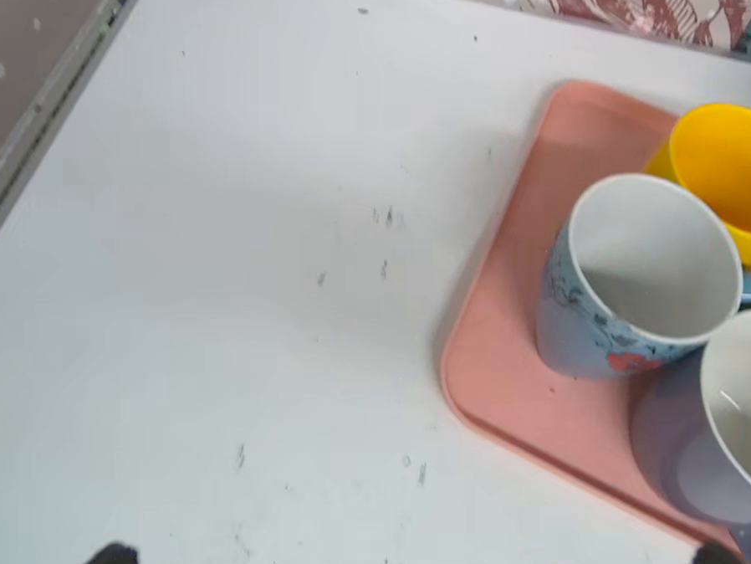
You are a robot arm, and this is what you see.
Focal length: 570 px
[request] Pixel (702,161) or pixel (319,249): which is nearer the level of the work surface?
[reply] pixel (319,249)
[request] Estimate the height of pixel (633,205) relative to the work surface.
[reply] 0.097 meters
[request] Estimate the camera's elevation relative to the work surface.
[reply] 0.325 meters
